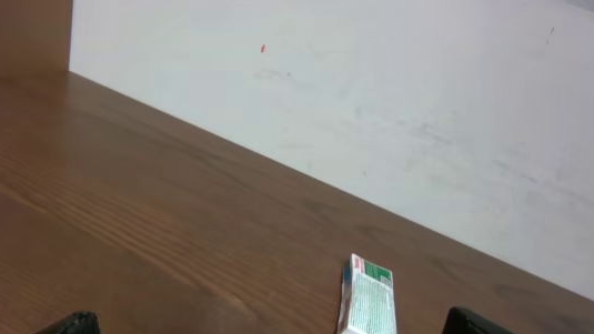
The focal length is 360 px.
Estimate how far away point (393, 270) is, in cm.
46.6
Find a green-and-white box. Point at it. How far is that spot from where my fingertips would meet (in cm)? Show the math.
Where the fingertips would meet: at (259, 328), depth ≈ 9.5 cm
Green-and-white box: at (368, 317), depth ≈ 32.7 cm
Forward = object depth − fingertip depth = 32.7 − 9.5 = 23.2 cm
Right of the fingertips ≈ 9.6 cm
Down from the fingertips ≈ 7.3 cm
Total distance = √(forward² + right² + down²) = √(23.2² + 9.6² + 7.3²) = 26.1 cm
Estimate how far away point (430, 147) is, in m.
0.557
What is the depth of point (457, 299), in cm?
46.0
